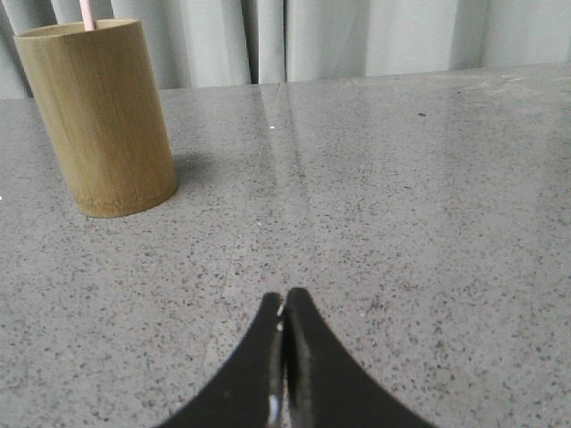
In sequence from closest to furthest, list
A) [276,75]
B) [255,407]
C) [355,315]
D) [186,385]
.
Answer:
1. [255,407]
2. [186,385]
3. [355,315]
4. [276,75]

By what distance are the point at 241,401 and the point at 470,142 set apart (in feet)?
1.265

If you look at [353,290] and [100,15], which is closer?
[353,290]

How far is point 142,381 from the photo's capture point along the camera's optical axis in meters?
0.195

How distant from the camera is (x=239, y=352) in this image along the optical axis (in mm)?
83

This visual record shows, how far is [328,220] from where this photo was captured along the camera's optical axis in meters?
0.300

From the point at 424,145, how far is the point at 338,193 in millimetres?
117

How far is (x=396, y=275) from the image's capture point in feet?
0.800

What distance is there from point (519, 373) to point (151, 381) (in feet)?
0.513

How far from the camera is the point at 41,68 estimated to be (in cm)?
27.4

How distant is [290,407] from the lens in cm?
9.2

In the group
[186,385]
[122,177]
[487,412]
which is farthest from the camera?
[122,177]

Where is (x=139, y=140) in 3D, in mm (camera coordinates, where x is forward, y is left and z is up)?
(311, 101, 45)

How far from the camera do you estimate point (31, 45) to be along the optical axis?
0.268 meters

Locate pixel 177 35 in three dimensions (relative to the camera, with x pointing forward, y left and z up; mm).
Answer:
(661, 156, 252)

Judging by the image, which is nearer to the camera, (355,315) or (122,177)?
(355,315)

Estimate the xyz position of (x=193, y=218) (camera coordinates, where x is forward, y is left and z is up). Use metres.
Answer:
(0.317, 0.065, -0.011)

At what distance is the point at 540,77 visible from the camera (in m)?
0.565

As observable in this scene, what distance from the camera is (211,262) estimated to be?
0.879ft

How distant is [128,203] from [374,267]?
0.184 metres

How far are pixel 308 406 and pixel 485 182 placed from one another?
0.998ft

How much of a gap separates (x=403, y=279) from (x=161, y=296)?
13.3cm

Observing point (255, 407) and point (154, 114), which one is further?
point (154, 114)
